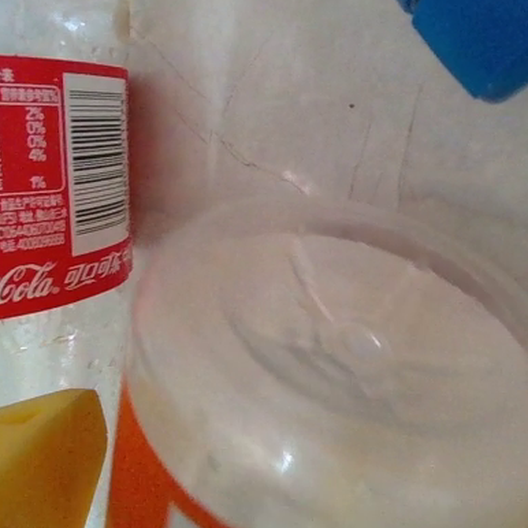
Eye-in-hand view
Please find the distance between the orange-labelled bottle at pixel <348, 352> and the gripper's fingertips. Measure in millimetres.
approximately 13 mm
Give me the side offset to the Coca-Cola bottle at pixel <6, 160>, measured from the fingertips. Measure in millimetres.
54 mm left
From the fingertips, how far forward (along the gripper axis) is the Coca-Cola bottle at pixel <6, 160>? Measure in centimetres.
approximately 1.7 cm
